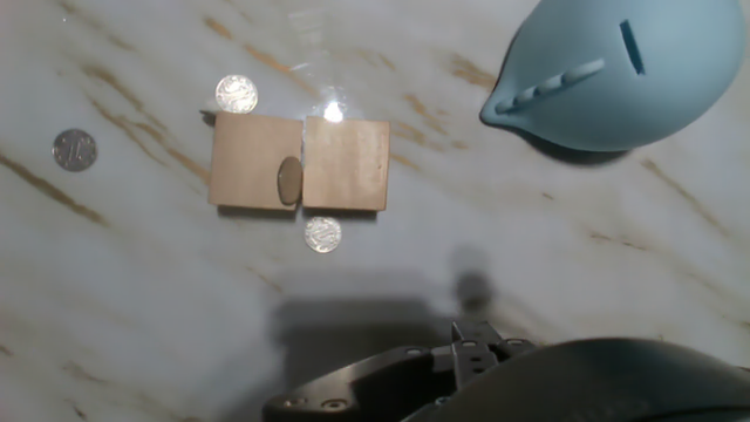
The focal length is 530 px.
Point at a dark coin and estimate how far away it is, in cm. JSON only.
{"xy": [288, 182], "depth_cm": 28.3}
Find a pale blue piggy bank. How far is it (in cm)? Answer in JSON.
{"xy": [609, 70], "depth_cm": 26.9}
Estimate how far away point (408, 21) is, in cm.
34.9
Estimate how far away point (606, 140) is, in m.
0.309
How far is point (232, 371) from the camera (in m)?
0.331
